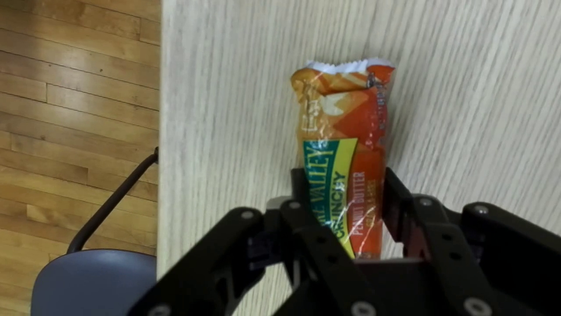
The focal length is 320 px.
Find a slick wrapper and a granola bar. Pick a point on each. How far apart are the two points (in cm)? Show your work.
Slick wrapper: pixel (367, 165), depth ≈ 14.8 cm
Granola bar: pixel (342, 118), depth ≈ 14.2 cm
Difference across the image ≈ 2.4 cm
Depth difference = 14.8 - 14.2 = 0.6 cm
Straight-line distance = √(difference across the image² + depth difference²) = √(2.4² + 0.6²) = 2.5 cm
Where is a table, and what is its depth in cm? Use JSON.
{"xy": [228, 131], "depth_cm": 17.3}
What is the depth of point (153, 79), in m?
0.996
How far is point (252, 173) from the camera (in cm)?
18.0
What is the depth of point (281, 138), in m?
0.172
